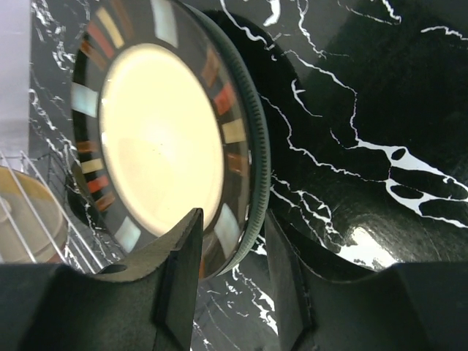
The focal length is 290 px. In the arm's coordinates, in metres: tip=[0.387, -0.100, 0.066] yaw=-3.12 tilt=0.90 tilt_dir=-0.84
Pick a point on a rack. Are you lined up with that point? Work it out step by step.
Rack: at (90, 250)
Where the gripper would land if it went straight down: (258, 205)
Offset right in the image ≈ -0.277 m
Offset up in the image ≈ -0.123 m
Image right, in the arm's axes = (cos(yaw), sin(yaw)) = (cos(-3.12), sin(-3.12)) = (-1.000, -0.022)
Image up, in the arm's axes = (-sin(yaw), cos(yaw)) = (0.022, -1.000)
Move = offset right * image right + offset up * image up = -0.277 * (-1.000, -0.022) + (-0.123) * (0.022, -1.000) = (0.274, 0.129) m
Target = tip + move = (0.387, -0.100) + (0.274, 0.129) = (0.661, 0.029) m
Length of the move = sqrt(0.274^2 + 0.129^2) = 0.303 m
Lined up (within 0.02 m)? 0.303 >= 0.02, so no
